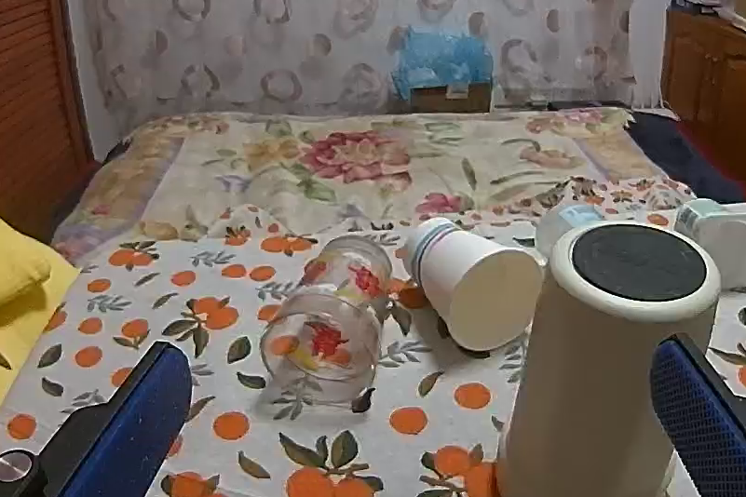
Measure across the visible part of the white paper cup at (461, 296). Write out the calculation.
True size ~ 6.1 cm
Edge pixels: (449, 331), (484, 237)
Size in the image = sqrt((484 - 449)**2 + (331 - 237)**2) = 100 px
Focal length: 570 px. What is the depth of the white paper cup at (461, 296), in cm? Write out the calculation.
Depth = focal length * true size / size in the image = 570 * 6.1 / 100 = 34.8 cm
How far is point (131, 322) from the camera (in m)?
0.372
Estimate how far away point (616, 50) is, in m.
2.245
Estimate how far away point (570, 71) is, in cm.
226.9
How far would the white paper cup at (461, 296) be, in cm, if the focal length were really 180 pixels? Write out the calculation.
Depth = focal length * true size / size in the image = 180 * 6.1 / 100 = 11.0 cm
